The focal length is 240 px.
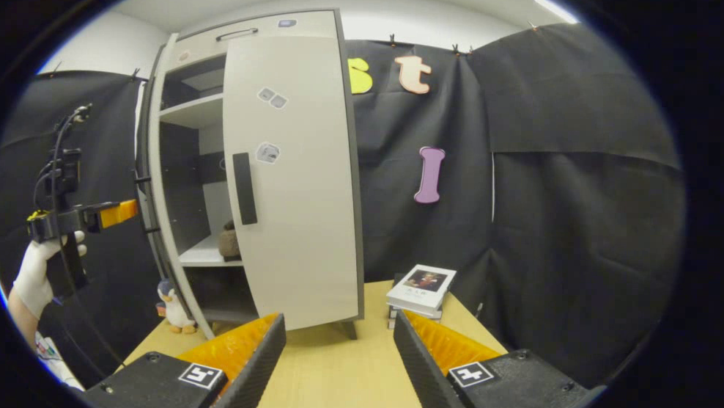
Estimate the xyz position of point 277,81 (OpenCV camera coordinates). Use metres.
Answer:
(-0.153, -0.275, 0.375)

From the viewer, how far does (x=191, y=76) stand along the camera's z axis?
45.1 centimetres

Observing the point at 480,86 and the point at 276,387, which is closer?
the point at 276,387

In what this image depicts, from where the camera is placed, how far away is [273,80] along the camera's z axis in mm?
371

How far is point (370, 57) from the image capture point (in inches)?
37.46

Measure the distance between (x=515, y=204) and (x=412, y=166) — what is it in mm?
541

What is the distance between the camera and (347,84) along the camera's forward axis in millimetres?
451

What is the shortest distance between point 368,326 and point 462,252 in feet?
2.365

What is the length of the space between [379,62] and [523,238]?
3.838 feet

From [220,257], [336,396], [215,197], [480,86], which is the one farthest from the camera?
[480,86]

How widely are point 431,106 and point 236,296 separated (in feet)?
3.997

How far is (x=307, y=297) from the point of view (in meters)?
0.479

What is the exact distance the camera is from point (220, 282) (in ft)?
2.204

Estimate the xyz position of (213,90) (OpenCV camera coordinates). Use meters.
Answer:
(-0.501, -0.478, 0.611)

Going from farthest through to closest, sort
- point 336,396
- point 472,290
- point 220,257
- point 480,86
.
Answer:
1. point 472,290
2. point 480,86
3. point 220,257
4. point 336,396

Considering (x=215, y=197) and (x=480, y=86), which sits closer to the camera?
(x=215, y=197)

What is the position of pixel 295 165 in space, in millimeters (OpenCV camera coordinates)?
(-124, -85, 428)

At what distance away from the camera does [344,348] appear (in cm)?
54.2

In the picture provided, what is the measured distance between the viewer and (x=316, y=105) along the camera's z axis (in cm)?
42.6

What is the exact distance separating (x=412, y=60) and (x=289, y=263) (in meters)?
1.193

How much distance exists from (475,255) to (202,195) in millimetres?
1303

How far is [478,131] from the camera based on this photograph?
3.333 feet

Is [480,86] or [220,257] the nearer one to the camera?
[220,257]
